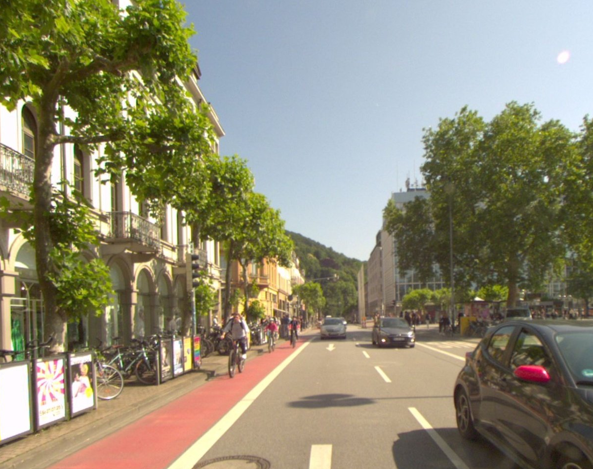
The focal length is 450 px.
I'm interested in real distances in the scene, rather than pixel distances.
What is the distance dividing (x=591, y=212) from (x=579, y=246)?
4816 millimetres

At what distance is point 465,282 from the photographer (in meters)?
40.9

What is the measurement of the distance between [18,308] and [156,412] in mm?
8424

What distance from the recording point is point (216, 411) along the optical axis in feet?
25.9

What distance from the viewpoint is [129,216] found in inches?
680

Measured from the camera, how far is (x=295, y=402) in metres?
8.39

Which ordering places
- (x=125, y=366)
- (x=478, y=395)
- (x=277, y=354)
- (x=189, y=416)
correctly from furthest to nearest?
(x=277, y=354)
(x=125, y=366)
(x=189, y=416)
(x=478, y=395)

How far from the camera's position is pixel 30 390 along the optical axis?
5.77 meters

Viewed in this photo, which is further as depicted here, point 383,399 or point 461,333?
point 461,333

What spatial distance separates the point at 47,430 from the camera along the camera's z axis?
5944 millimetres

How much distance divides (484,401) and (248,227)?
1770 centimetres

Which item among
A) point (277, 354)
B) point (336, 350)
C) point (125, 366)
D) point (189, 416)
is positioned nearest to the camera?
point (189, 416)

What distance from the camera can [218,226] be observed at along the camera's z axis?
17.7m

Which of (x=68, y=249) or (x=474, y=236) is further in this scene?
(x=474, y=236)

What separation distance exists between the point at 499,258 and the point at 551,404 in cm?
3190

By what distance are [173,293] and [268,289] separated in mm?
34587

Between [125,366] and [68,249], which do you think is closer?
[68,249]

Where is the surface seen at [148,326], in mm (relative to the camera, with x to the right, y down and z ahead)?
(-6947, 4404, 21535)

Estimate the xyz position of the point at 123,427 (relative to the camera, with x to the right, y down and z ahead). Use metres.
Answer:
(-2.76, 3.07, 7.00)

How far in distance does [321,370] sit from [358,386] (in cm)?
281

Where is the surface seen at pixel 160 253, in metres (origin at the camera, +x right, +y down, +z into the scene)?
(-5.65, 0.91, 19.69)

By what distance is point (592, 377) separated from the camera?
466 cm

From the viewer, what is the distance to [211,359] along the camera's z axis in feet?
55.9
